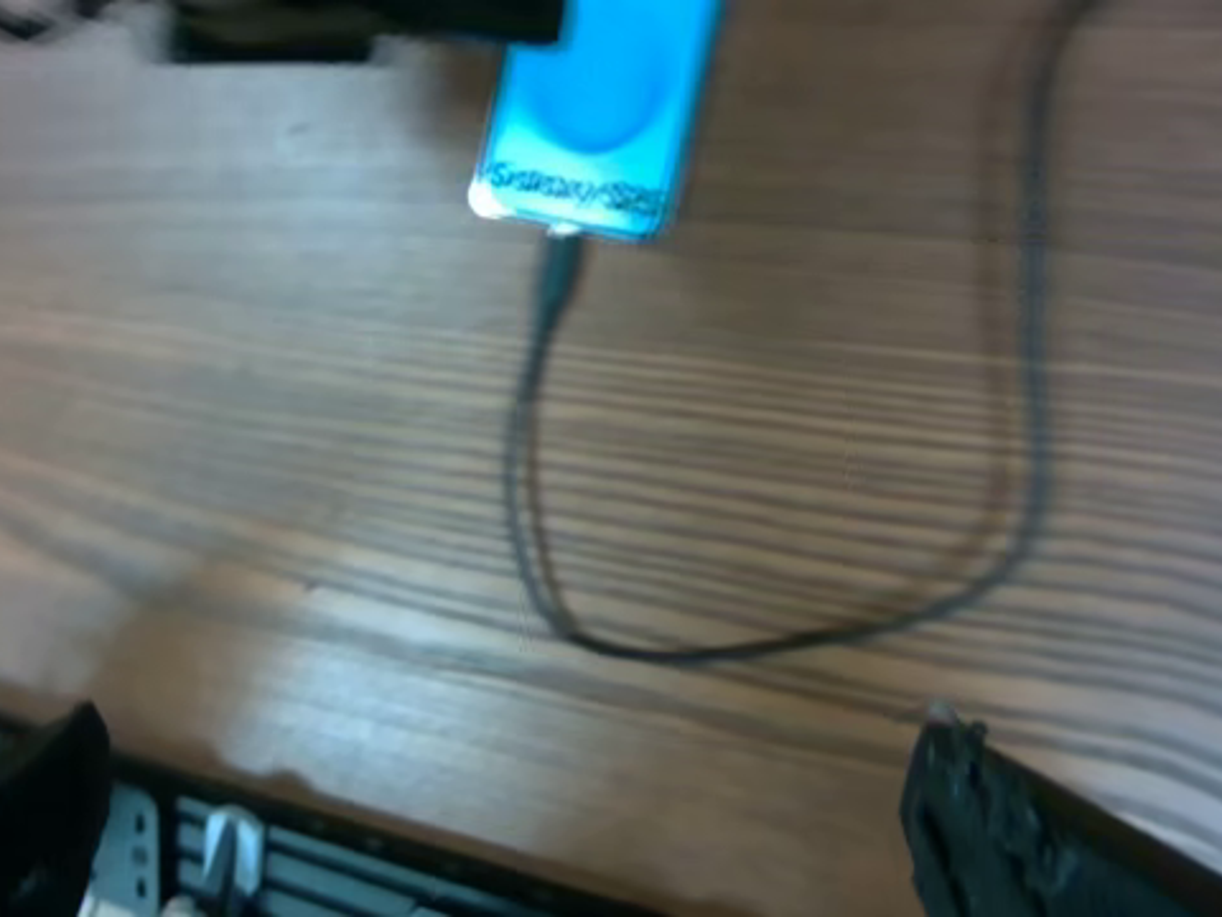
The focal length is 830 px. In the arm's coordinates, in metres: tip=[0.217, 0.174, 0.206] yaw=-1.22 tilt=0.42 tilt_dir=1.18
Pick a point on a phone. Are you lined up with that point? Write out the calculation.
Phone: pixel (594, 118)
Where the gripper would land: (699, 468)
Offset right in the image ≈ -0.039 m
Offset up in the image ≈ 0.122 m
Image right, in the arm's axes = (cos(yaw), sin(yaw)) = (cos(-1.22), sin(-1.22)) = (0.344, -0.939)
Image up, in the arm's axes = (-sin(yaw), cos(yaw)) = (0.939, 0.344)
Move = offset right × image right + offset up × image up = -0.039 × (0.344, -0.939) + 0.122 × (0.939, 0.344) = (0.101, 0.079) m
New position = tip + move = (0.217, 0.174) + (0.101, 0.079) = (0.318, 0.253) m
Distance to move = √(0.101² + 0.079²) = 0.128 m
Lined up (within 0.02 m)? 0.128 ≥ 0.02, so no
